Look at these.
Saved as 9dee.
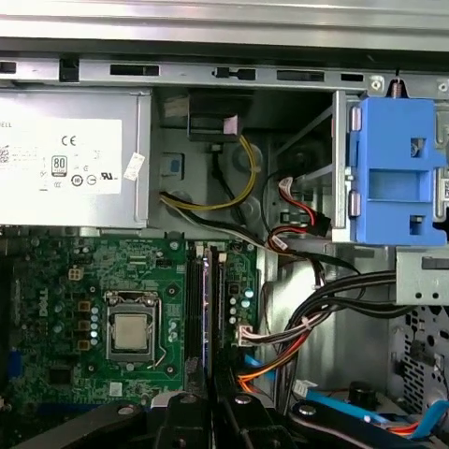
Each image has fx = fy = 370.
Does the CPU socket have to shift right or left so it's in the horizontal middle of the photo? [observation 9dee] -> right
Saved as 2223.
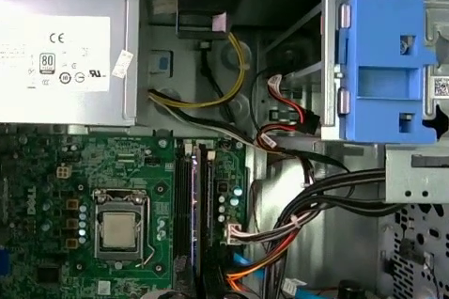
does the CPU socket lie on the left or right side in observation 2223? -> left
